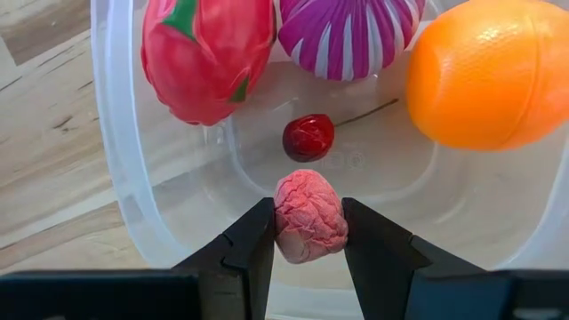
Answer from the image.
**Question:** Tell me which is closer to the gripper's fingertips, the pink wrinkled fruit near [309, 218] or the red dragon fruit near [206, 54].
**Answer:** The pink wrinkled fruit.

**Question:** Is the purple striped bulb or the dark cherry located closer to the gripper's fingertips?
**Answer:** The dark cherry.

